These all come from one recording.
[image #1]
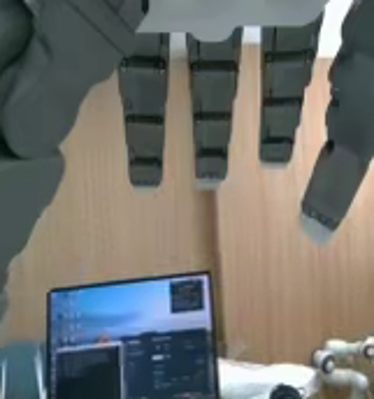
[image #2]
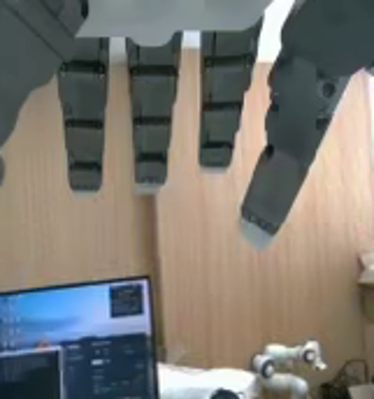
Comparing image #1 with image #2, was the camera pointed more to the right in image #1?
no
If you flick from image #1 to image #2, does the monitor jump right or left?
left
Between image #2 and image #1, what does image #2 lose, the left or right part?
left
